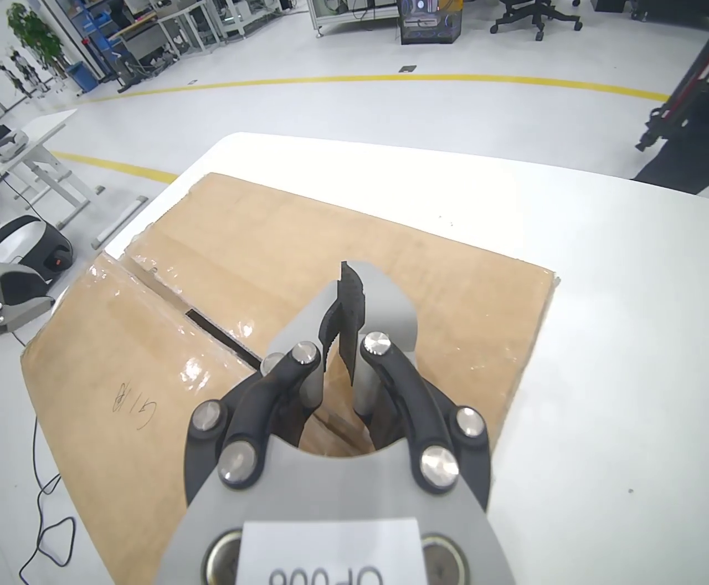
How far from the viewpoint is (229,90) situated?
252.8 cm

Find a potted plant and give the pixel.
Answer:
(30, 34)

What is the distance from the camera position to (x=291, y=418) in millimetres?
79

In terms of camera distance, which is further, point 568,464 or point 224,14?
point 224,14

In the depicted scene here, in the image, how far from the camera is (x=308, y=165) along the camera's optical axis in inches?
20.54

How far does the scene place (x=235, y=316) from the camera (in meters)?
0.17

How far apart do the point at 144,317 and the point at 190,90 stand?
12.641 ft

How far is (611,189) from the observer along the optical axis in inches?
12.83

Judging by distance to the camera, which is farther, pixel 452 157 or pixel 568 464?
pixel 452 157

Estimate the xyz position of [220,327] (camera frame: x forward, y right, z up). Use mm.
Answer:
(167, -78, -26)

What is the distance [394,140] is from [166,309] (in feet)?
5.28

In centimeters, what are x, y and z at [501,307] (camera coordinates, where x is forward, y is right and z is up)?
(12.6, 7.6, -1.1)

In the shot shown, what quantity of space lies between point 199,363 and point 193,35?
5505 millimetres

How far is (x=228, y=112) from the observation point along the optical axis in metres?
2.26

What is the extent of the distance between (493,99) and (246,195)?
1.86m

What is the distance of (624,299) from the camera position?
0.26 m

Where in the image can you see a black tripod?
(673,106)

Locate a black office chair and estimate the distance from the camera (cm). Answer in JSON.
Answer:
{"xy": [537, 13], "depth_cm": 167.6}

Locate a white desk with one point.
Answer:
[39, 138]

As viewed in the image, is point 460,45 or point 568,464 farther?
point 460,45

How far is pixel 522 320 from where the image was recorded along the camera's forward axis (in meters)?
0.12
